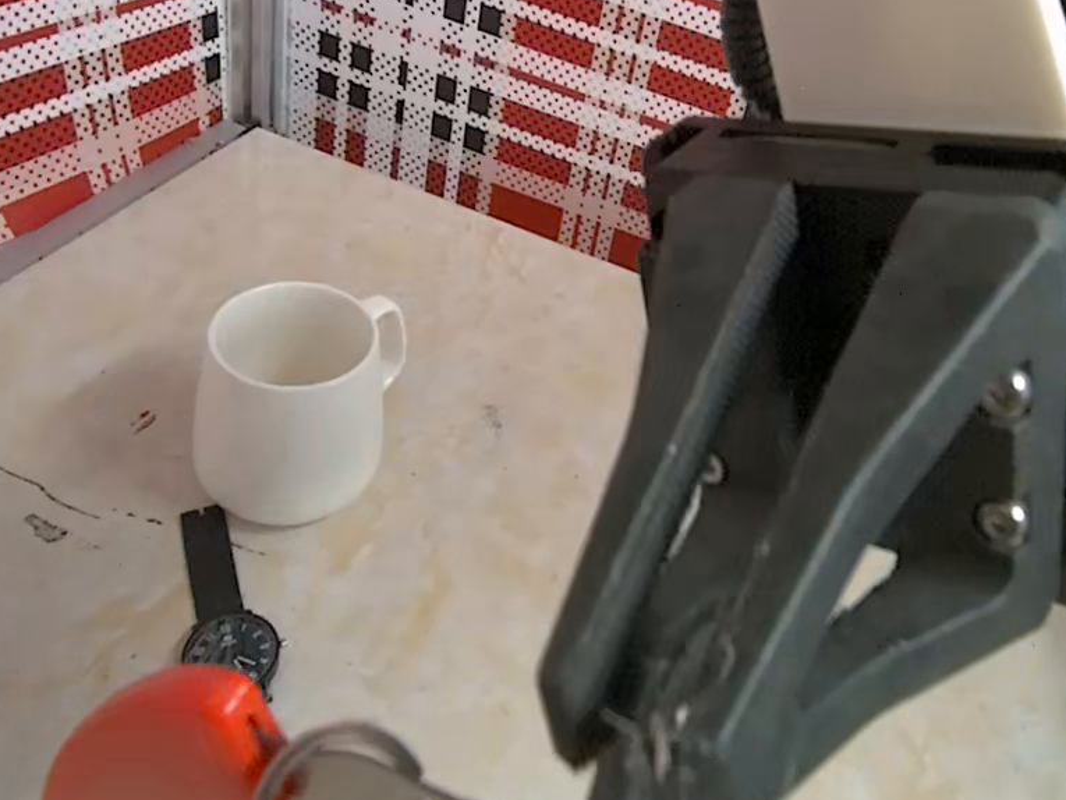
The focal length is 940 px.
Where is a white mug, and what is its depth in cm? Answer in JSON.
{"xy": [301, 346], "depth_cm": 50.4}
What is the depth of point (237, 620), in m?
0.432
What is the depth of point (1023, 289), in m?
0.120
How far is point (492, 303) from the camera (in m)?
0.671
